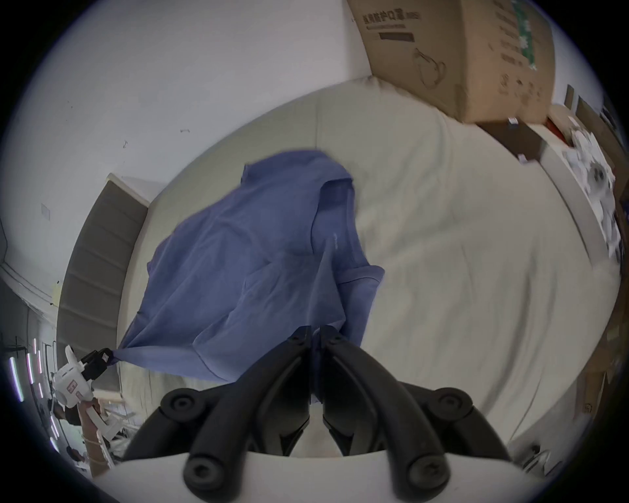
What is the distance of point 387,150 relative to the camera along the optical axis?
0.311 metres

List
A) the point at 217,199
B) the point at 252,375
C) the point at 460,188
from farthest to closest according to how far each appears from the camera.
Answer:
the point at 217,199 → the point at 460,188 → the point at 252,375

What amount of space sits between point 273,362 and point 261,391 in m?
0.018

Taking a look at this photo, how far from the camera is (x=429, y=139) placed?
0.291 m

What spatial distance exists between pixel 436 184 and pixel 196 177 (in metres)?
0.802

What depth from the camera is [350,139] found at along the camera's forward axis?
0.362 m

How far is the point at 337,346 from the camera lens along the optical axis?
8.1 centimetres

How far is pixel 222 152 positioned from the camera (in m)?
0.623

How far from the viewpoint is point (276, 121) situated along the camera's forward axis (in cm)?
56.9

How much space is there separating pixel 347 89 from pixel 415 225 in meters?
0.659

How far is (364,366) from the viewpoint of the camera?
0.214 ft

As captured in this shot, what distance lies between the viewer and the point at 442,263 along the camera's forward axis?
20.0cm

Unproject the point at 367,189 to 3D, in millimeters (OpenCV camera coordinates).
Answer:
(86, -101, 286)

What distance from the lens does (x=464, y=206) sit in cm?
21.5

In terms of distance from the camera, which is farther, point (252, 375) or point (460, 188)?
point (460, 188)

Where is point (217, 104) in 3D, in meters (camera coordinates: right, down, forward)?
(-0.443, -0.671, 0.593)

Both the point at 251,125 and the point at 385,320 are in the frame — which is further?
the point at 251,125

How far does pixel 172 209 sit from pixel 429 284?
2.752 feet

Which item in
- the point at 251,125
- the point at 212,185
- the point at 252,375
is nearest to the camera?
the point at 252,375

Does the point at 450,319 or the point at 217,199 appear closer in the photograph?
the point at 450,319

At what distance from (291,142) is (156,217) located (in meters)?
0.746

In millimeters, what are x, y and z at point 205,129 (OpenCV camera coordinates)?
(-533, -601, 680)
